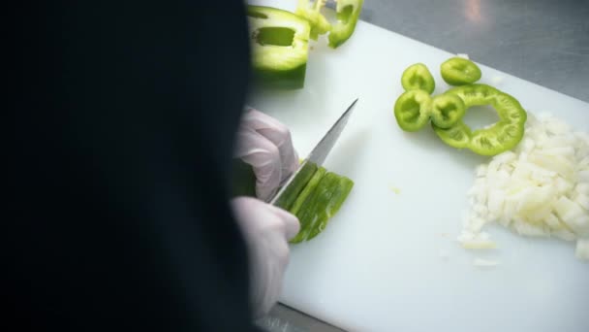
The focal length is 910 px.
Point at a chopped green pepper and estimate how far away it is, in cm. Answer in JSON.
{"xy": [491, 133], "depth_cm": 76.1}
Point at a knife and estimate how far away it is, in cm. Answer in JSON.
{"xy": [311, 163], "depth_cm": 70.7}
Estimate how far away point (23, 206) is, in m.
0.380
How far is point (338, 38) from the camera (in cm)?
80.4
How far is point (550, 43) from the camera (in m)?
0.931
